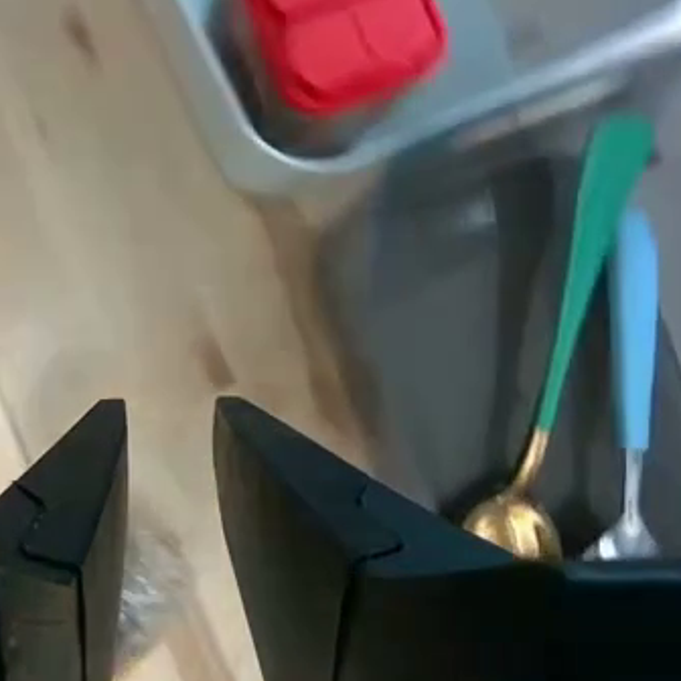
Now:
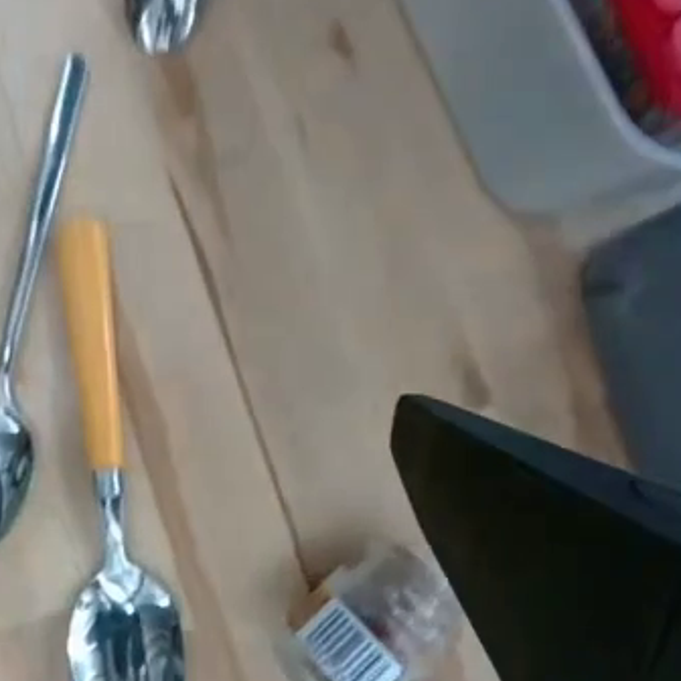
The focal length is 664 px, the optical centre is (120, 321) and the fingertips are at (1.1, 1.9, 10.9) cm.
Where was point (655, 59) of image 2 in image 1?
[277, 62]
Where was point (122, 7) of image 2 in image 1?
out of view
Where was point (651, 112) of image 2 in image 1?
[285, 114]
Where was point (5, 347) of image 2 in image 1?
out of view
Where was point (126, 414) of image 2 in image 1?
out of view
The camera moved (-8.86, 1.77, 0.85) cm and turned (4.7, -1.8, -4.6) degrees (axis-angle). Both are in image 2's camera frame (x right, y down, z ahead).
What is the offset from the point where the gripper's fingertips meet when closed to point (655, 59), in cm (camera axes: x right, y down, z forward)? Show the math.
In image 1: (277, 62)
Lens distortion: small
Without the rotation = (277, 62) rotated by (-4.7, 1.8, 4.6) degrees = (312, 135)
Disparity in x = 312 - 655 = -343 px
Pixels from centre = 312 - 120 = 192 px
Depth = (focal length * move right - pixels from centre * move ahead) / disparity = (664 * (-8.86) - 192 * 0.85) / (-343) = (-5883.04 - 163.2) / (-343) = -6046.24 / (-343) = 17.6 cm
Right of the camera: about 14.4 cm
Down from the camera: about -7.0 cm
From the fingertips = (right, down, depth) - fingertips = (14.4, -7.0, 17.6) - (1.1, 1.9, 10.9) = (13.3, -8.9, 6.7) cm
Between the fingers? no
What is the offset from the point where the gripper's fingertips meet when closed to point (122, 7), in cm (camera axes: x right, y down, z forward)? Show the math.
In image 1: out of view, so can't triangulate
Depth: about 27.3 cm
Right of the camera = (x - centre x) * depth / focal length = (122 - 120) * 27.3 / 664 = 0.1 cm
Down from the camera = (y - centre y) * depth / focal length = (7 - 321) * 27.3 / 664 = -12.9 cm
From the fingertips = (right, down, depth) - fingertips = (0.1, -12.9, 27.3) - (1.1, 1.9, 10.9) = (-1.0, -14.8, 16.4) cm
Between the fingers? no
